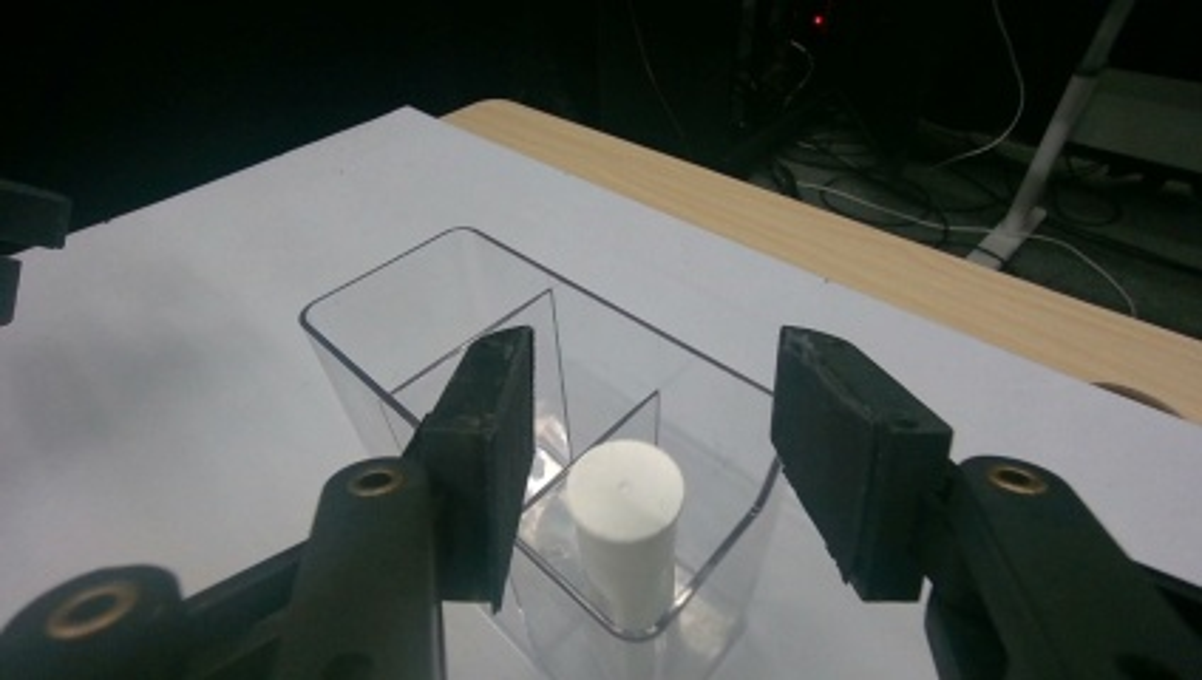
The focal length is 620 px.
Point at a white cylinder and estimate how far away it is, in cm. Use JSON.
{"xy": [625, 514], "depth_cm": 13.1}
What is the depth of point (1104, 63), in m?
1.099
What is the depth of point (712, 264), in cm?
34.8
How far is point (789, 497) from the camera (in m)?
0.234
